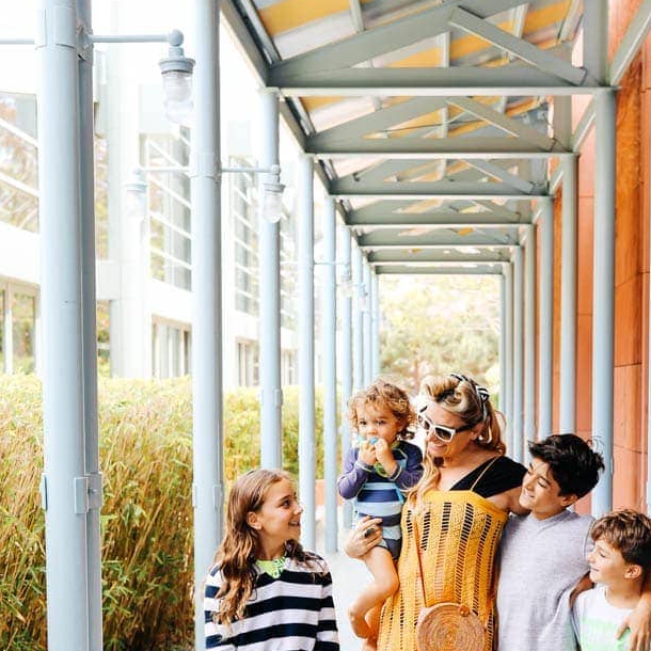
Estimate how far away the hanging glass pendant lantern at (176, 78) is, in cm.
364.5
